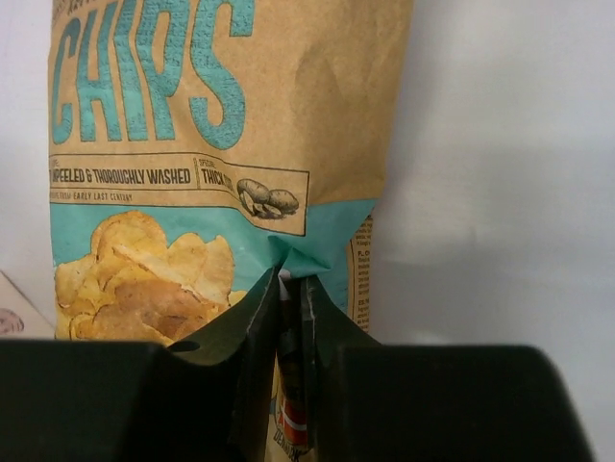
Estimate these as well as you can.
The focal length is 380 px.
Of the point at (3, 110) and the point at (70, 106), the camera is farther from the point at (3, 110).
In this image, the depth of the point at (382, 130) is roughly 13.6 cm.
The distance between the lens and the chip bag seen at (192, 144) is 13.8 cm.
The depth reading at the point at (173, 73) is 13.5 cm.
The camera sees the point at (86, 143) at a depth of 15.5 cm.
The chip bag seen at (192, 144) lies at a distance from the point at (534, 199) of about 13.4 cm.
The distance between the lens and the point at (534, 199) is 14.8 cm.
